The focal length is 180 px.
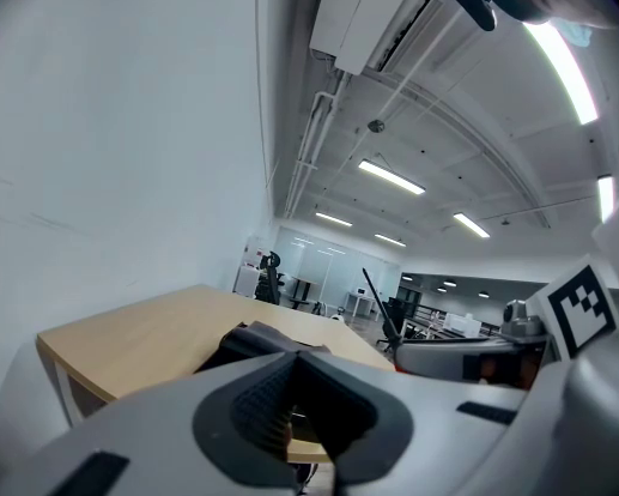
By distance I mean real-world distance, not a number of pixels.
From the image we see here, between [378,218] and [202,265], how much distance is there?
4.87 m

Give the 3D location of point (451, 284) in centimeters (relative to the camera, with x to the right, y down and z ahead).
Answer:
(433.6, 100.8, 469.6)

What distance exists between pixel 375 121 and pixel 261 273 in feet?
7.51

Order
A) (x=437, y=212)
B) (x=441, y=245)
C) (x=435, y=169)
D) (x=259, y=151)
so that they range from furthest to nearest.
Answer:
1. (x=441, y=245)
2. (x=437, y=212)
3. (x=435, y=169)
4. (x=259, y=151)

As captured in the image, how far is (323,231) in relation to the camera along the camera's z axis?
4755 mm

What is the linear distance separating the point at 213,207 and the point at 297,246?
3643 millimetres

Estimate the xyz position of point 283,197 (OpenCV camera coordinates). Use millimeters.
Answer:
(-670, -1332, 4605)

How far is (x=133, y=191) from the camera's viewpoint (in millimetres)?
372

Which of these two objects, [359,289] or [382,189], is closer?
[382,189]

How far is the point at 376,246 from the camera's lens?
193.22 inches

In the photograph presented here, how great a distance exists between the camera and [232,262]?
1.80 meters

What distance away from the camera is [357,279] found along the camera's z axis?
4687 mm

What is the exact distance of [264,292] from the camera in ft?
8.06

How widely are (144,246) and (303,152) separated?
2399 millimetres

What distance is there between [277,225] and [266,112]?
3400 mm

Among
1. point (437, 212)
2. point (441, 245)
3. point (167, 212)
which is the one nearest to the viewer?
point (167, 212)

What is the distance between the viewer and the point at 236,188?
51.48 inches

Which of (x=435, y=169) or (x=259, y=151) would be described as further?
(x=435, y=169)

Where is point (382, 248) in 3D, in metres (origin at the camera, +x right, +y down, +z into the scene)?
(2.042, -0.003, 4.923)

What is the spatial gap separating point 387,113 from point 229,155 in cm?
249.8

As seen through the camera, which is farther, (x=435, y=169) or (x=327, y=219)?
(x=327, y=219)

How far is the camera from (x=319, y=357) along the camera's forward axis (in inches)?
3.61

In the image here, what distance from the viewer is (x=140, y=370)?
208 mm
